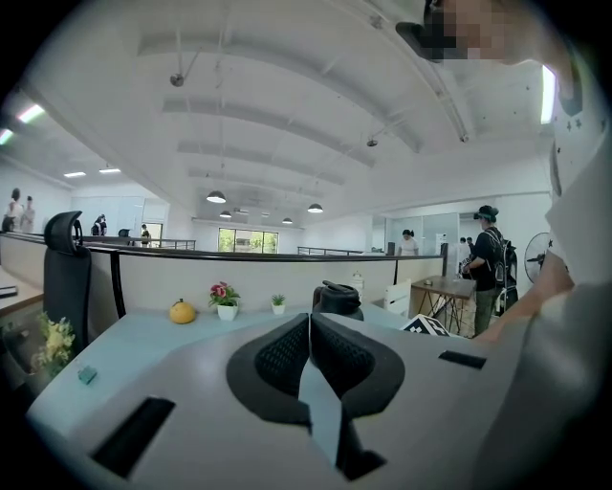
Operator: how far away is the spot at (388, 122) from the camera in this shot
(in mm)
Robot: 2122 millimeters
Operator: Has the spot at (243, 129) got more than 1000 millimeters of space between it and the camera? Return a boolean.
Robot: true
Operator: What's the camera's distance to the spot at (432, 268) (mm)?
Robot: 1659 millimeters
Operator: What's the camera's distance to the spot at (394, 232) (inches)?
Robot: 197.2 inches
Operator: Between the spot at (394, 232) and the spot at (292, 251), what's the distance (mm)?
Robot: 4053 millimeters
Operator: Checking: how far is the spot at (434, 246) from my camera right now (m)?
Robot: 3.764 meters
